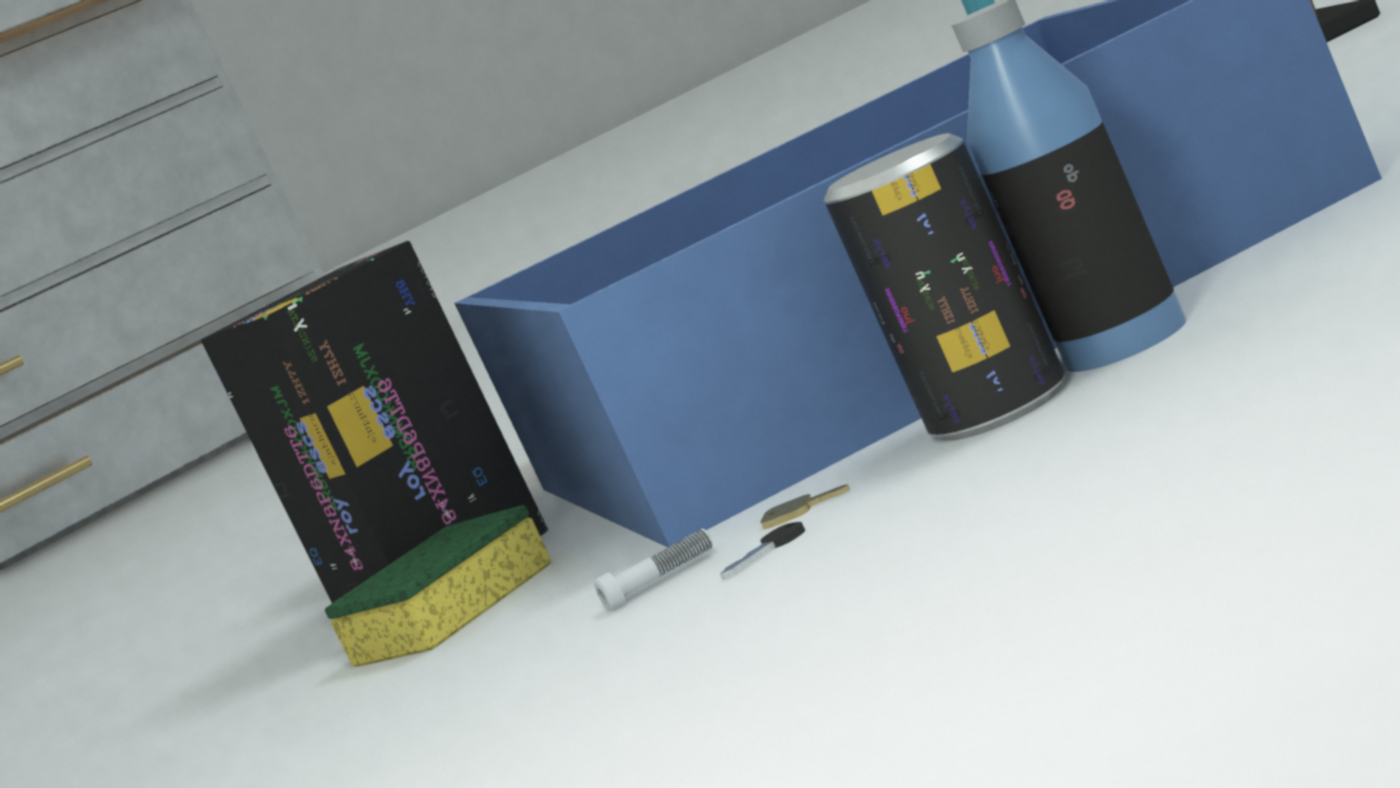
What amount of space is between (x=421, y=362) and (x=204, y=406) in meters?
1.162

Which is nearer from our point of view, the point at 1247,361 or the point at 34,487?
the point at 1247,361

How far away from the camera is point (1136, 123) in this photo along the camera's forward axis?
3.724ft

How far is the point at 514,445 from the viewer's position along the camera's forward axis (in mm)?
1585

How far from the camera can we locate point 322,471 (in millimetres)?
1182

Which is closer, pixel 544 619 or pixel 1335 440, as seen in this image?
pixel 1335 440

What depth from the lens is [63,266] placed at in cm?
230.6

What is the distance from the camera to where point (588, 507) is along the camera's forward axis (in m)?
1.252

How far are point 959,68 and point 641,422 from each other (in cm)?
43.8

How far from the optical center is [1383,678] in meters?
0.596

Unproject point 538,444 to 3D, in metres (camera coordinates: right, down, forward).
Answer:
(-0.089, 0.028, 1.311)

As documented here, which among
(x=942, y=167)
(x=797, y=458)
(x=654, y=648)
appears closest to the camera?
(x=654, y=648)

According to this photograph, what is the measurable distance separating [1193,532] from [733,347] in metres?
0.354

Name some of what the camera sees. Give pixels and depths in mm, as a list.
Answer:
- bottle (1063, 197): 1034 mm
- key (797, 507): 1039 mm

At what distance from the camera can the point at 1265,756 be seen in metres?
0.583

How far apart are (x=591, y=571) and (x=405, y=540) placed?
12.1 cm

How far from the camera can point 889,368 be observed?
3.639ft

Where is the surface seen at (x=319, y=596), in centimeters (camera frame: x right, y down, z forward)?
(-21.9, 11.7, 136.9)
